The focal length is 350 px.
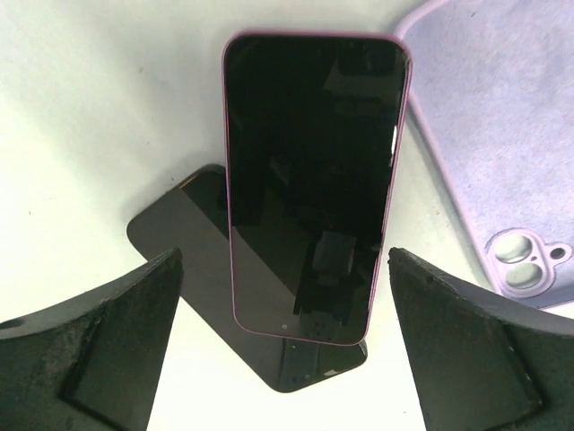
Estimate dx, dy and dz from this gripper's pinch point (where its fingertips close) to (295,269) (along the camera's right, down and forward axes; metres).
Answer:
(0.004, 0.007, 0.021)

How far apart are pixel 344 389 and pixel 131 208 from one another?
6.71 inches

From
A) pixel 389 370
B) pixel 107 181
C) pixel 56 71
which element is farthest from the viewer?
pixel 389 370

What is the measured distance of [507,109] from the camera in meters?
0.139

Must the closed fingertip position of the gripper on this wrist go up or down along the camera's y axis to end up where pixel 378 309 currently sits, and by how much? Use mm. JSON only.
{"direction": "down", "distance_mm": 32}

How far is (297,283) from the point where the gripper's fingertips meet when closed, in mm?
29

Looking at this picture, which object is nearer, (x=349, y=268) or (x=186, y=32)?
(x=186, y=32)

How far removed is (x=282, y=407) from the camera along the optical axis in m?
0.240

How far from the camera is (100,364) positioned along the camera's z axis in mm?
88

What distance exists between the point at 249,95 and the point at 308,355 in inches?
5.90

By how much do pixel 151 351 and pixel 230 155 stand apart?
8.0 centimetres

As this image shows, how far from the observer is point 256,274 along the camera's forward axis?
0.176 m

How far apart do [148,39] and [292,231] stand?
10.2cm

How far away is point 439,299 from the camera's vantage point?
0.101 m

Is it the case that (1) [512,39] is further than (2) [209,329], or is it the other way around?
(2) [209,329]

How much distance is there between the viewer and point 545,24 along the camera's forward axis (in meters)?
0.125

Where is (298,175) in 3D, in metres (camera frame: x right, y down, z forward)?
(0.003, -0.018, 0.147)

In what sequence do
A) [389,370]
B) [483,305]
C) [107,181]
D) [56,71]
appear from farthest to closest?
[389,370], [107,181], [56,71], [483,305]

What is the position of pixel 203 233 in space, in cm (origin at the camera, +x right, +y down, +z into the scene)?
(-4.4, 0.7, 17.7)

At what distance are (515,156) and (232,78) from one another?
121 millimetres

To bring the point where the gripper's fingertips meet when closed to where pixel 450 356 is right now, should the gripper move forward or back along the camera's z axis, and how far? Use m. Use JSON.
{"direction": "back", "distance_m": 0.054}

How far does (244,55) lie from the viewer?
0.421ft

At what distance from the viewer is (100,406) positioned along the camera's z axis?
88 millimetres

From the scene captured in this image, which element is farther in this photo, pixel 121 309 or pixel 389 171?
pixel 389 171

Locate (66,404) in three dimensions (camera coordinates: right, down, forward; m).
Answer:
(-0.048, 0.040, 0.075)

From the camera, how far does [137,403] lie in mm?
108

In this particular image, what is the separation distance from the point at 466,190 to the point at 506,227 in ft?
0.091
